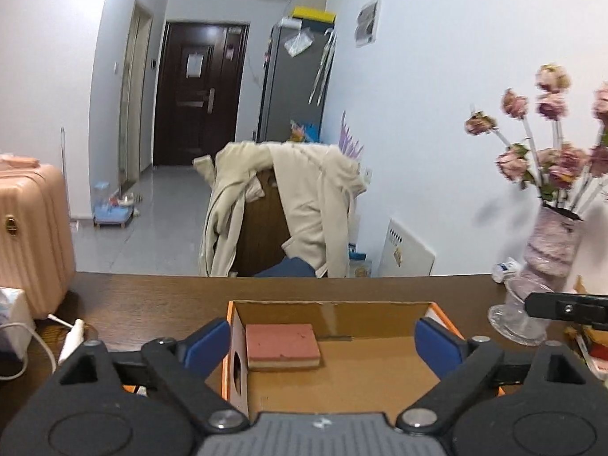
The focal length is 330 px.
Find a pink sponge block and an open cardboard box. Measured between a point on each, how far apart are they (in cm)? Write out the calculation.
Pink sponge block: pixel (281, 346), depth ≈ 43.6 cm
Open cardboard box: pixel (361, 376), depth ≈ 44.6 cm
Gap across the image ≈ 12.2 cm
Depth gap = 44.6 - 43.6 = 1.0 cm
Total distance = √(gap across the image² + depth gap²) = √(12.2² + 1.0²) = 12.2 cm
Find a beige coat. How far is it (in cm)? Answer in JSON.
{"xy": [290, 212], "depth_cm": 112.7}
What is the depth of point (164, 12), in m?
3.28
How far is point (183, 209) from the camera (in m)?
2.96
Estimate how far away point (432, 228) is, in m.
1.33
